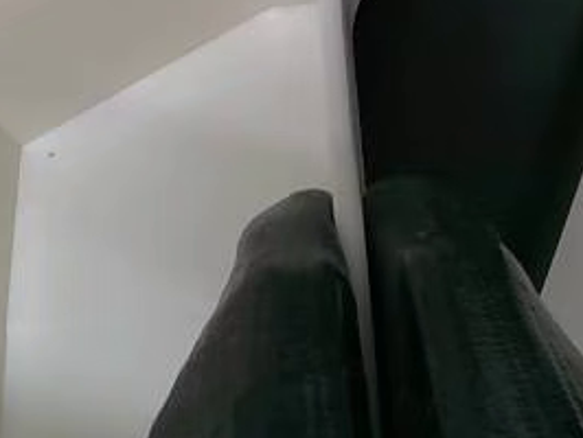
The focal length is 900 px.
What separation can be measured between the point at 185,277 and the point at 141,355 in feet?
0.039

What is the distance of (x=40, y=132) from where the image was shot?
0.462ft

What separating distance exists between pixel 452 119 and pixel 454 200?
0.124ft

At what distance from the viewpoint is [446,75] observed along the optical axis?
0.395ft

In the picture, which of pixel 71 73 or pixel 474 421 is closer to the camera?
pixel 474 421

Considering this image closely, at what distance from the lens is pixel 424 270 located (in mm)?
70

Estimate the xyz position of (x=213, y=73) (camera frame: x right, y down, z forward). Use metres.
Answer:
(-0.012, -0.022, 0.132)

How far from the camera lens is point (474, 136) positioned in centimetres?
11.8

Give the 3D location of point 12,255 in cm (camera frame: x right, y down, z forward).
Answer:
(-4.1, 0.5, 13.0)

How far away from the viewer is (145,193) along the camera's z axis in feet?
0.419

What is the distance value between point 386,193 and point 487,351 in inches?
0.96

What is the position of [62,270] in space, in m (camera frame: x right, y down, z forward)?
(-0.033, 0.007, 0.127)

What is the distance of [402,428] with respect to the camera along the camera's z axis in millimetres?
69

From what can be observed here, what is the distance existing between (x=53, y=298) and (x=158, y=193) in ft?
0.069

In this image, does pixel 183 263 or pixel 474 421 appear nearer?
pixel 474 421

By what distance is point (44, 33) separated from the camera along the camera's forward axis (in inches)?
4.88

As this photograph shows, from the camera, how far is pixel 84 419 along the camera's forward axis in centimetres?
11.9

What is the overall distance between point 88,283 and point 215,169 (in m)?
0.024

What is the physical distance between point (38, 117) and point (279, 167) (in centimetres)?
4.1

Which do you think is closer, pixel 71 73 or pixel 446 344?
pixel 446 344

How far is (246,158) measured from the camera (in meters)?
0.126
